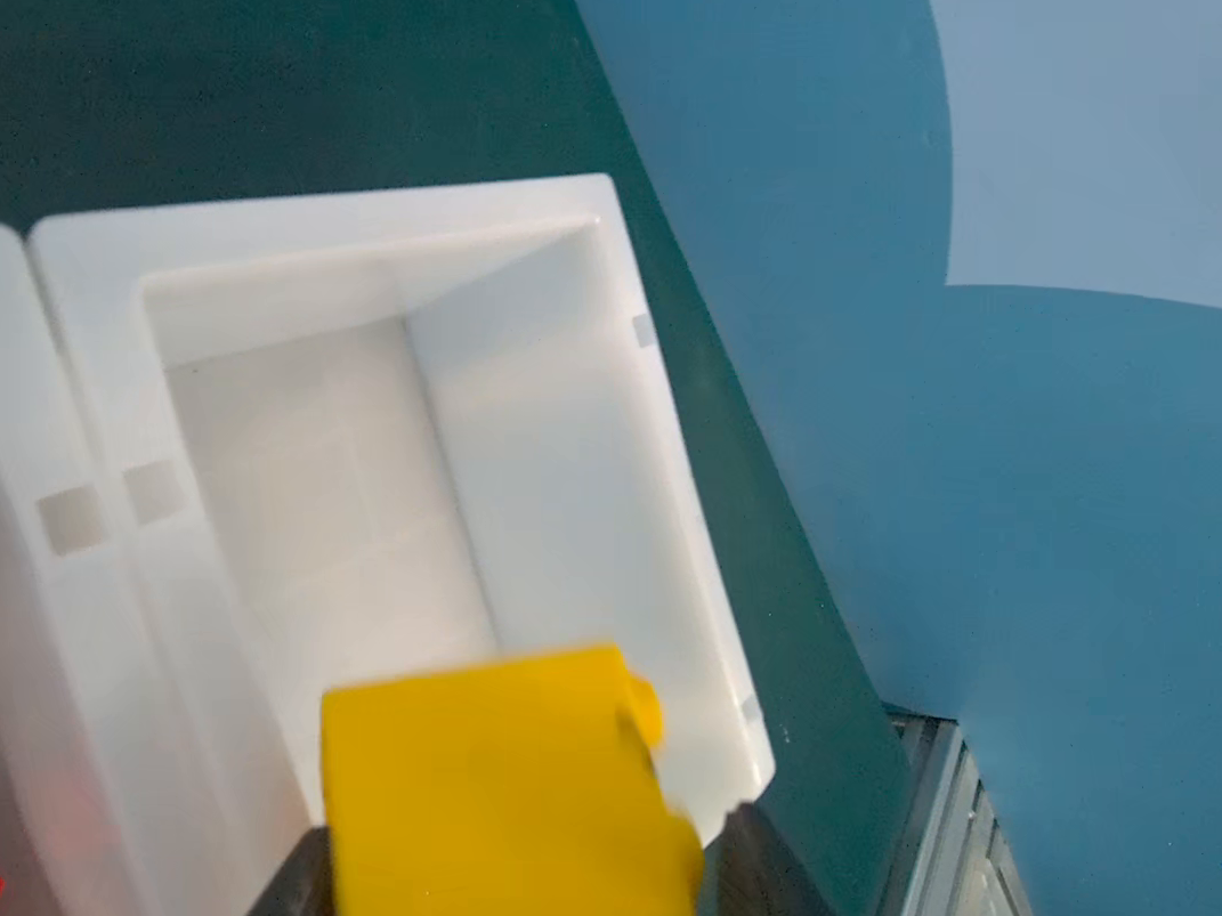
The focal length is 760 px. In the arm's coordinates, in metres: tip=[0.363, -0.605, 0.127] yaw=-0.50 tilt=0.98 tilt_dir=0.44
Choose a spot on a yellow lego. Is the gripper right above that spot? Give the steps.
Yellow lego: pixel (486, 851)
Going straight down, the gripper lands at: (517, 850)
Offset right in the image ≈ -0.009 m
Offset up in the image ≈ 0.001 m
Image right, in the arm's axes = (cos(yaw), sin(yaw)) = (cos(-0.50), sin(-0.50)) = (0.878, -0.479)
Image up, in the arm's axes = (-sin(yaw), cos(yaw)) = (0.479, 0.878)
Move = offset right × image right + offset up × image up = -0.009 × (0.878, -0.479) + 0.001 × (0.479, 0.878) = (-0.007, 0.005) m
Goal = tip + move = (0.363, -0.605) + (-0.007, 0.005) = (0.356, -0.600) m
Distance to move = √((-0.007)² + 0.005²) = 0.009 m
Lined up (within 0.02 m)? 0.009 < 0.02, so yes
